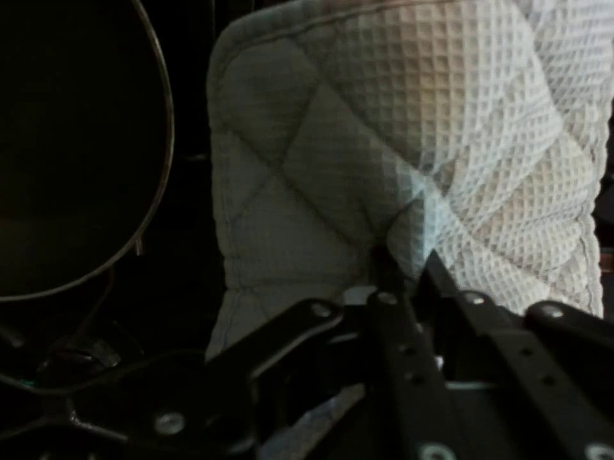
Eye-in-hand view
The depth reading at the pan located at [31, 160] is 26.0 centimetres.
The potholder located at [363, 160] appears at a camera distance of 15.3 centimetres.
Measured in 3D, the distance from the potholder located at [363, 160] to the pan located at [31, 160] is 20.1 centimetres.
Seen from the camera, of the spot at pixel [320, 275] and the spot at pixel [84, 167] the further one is the spot at pixel [84, 167].
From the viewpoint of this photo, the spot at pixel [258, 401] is 9.5 centimetres away.
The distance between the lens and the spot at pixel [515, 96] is 15.3 centimetres.
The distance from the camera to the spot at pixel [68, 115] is 25.2 centimetres.
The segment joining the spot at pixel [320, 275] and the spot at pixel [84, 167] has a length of 16.5 centimetres.
